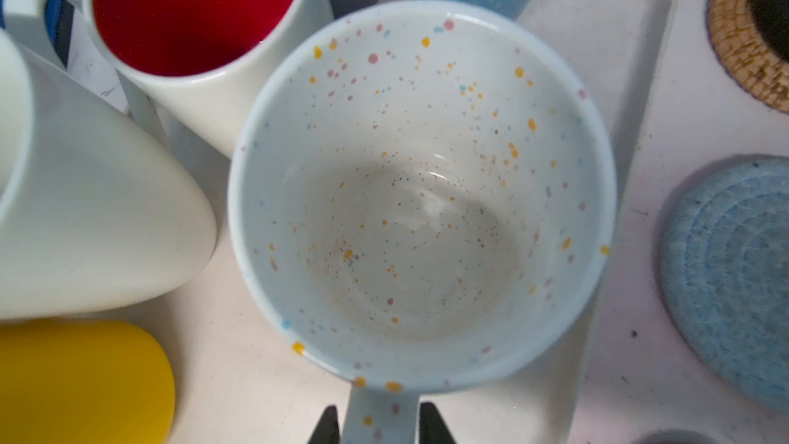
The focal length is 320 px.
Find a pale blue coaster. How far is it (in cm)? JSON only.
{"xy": [748, 285], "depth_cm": 14.2}
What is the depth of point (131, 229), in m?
0.110
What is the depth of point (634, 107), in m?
0.168
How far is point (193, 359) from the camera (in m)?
0.168
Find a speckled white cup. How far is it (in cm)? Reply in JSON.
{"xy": [420, 197], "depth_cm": 15.5}
